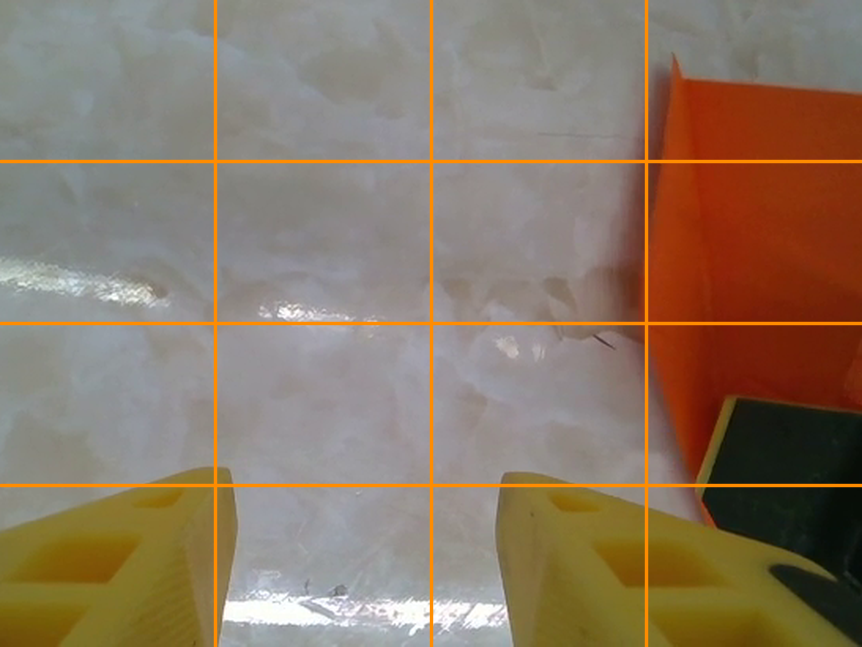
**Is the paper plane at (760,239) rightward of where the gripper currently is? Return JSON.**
{"value": true}

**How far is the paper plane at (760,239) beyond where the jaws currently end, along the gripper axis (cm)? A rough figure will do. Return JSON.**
{"value_cm": 14}

